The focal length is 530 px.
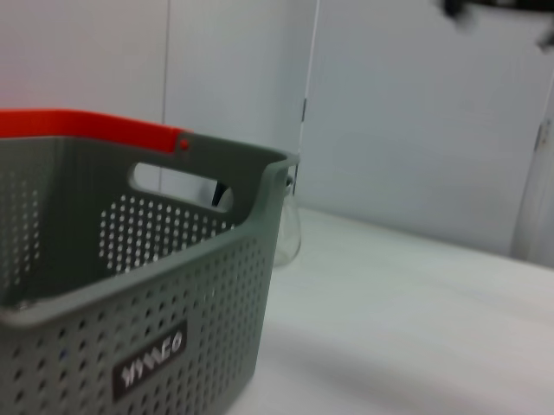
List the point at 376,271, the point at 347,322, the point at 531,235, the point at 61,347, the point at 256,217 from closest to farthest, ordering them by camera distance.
the point at 61,347
the point at 256,217
the point at 347,322
the point at 376,271
the point at 531,235

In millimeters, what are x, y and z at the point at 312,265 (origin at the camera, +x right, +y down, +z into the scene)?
(56, 74, 706)

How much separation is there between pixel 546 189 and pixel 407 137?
0.755 ft

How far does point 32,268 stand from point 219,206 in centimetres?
28.9

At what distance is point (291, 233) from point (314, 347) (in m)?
0.250

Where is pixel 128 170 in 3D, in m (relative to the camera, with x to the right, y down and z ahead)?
(-0.132, -0.037, 0.490)

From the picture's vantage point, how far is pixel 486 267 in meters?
0.784

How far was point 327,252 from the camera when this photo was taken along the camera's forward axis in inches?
30.04

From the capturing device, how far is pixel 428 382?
0.467 meters

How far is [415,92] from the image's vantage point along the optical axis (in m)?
0.875

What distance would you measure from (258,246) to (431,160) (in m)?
0.600

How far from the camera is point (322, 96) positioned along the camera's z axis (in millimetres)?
937

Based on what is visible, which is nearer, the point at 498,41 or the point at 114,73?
the point at 114,73

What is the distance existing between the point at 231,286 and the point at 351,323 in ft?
0.822

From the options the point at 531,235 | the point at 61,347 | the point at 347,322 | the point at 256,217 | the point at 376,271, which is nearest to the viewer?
the point at 61,347

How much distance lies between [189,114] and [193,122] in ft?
0.046

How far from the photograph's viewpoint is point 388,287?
66.6cm

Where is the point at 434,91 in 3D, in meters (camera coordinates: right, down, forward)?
(0.266, -0.195, 0.863)

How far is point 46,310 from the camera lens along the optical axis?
0.684 feet

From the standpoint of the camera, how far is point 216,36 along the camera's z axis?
2.309 ft

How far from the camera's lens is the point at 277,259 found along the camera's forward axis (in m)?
0.698

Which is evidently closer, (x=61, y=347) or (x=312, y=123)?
(x=61, y=347)

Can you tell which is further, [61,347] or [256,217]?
[256,217]
